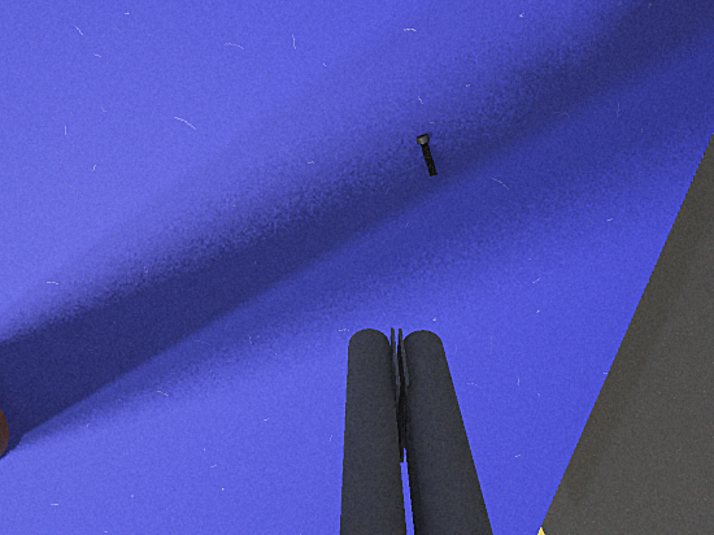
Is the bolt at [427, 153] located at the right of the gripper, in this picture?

yes

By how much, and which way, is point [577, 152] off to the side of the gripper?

right by 0.122 m

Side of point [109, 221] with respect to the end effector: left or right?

left

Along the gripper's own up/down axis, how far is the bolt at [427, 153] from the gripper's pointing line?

up by 0.015 m

